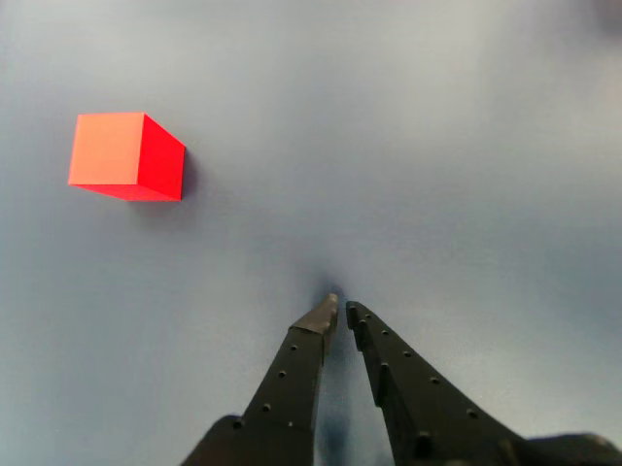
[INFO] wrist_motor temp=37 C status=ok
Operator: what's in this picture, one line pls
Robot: A dark two-fingered gripper over a plain grey-blue surface, with a red-orange cube off to the upper left.
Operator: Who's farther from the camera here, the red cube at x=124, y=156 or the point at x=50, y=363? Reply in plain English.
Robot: The point at x=50, y=363, by depth.
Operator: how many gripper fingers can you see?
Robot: Two fingers
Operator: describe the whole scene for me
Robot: A bright red-orange cube sits on a smooth grey-blue surface, toward the upper left. Two dark gripper fingers with small holes reach in from the bottom, their tips nearly together. There's a blurry dark patch in the top right corner.
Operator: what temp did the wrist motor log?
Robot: The wrist motor logged 37 C.
